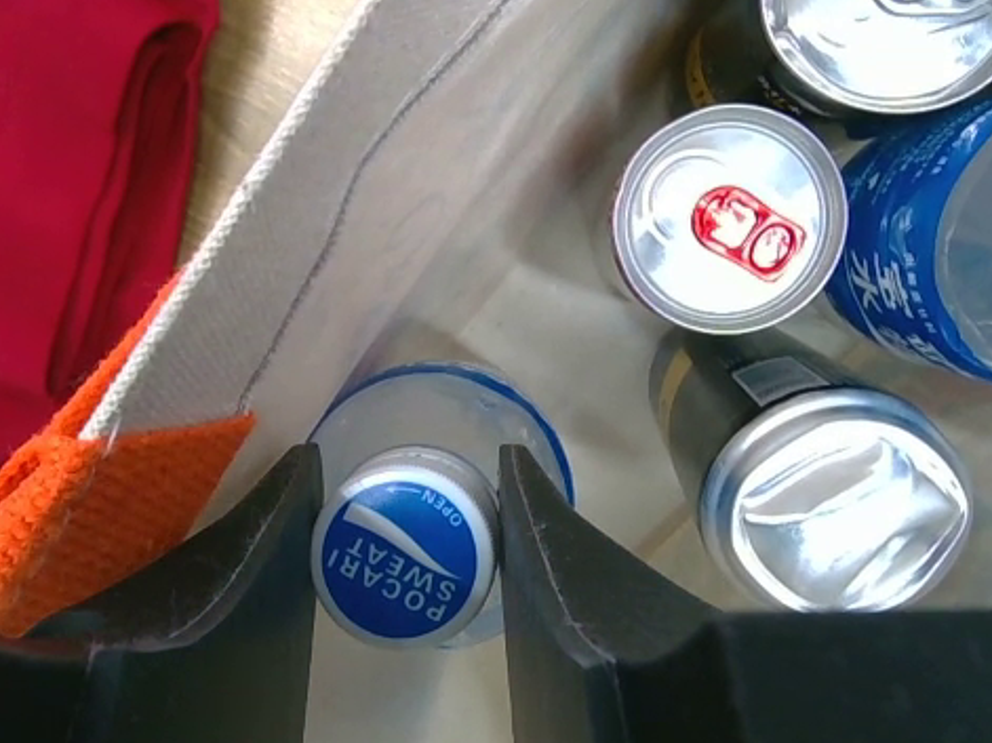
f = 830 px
(1) Looking at the picture, what's the actual width of the silver red-tabbed drink can at (729, 198)?
Solution: 2.0 inches
(2) which is deeper the silver red-tabbed drink can at (729, 198) or the Pocari Sweat bottle at (974, 268)
Solution: The silver red-tabbed drink can
(3) For this image, determine the depth of the beverage at (828, 497).
Solution: 6.9 inches
